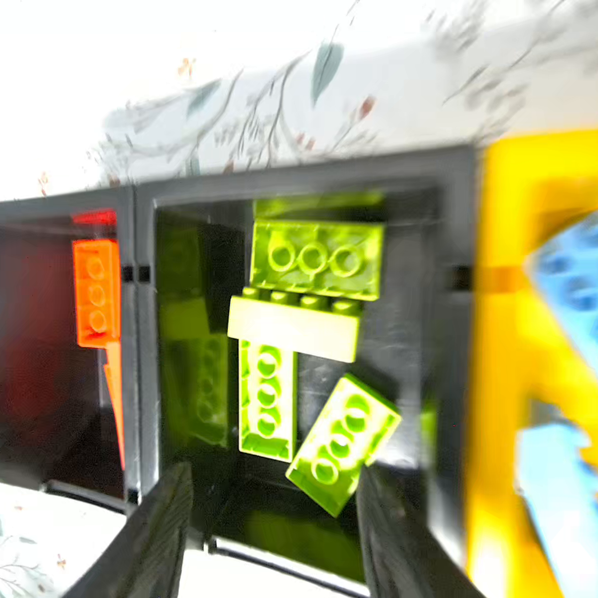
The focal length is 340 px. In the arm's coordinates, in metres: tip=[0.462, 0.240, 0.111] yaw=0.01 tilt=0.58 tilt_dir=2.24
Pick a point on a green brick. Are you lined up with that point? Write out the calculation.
Green brick: pixel (357, 422)
Spot straight below the gripper: (340, 398)
Error right in the image ≈ 0.008 m
Error up in the image ≈ -0.011 m
Image right, in the arm's axes = (cos(yaw), sin(yaw)) = (cos(0.01), sin(0.01)) = (1.000, 0.010)
Image up, in the arm's axes = (-sin(yaw), cos(yaw)) = (-0.010, 1.000)
Move = error right * image right + error up * image up = 0.008 * (1.000, 0.010) + (-0.011) * (-0.010, 1.000) = (0.008, -0.011) m
Target = tip + move = (0.462, 0.240) + (0.008, -0.011) = (0.470, 0.229) m
Length of the move = sqrt(0.008^2 + (-0.011)^2) = 0.014 m
Lined up (within 0.02 m)? 0.014 < 0.02, so yes
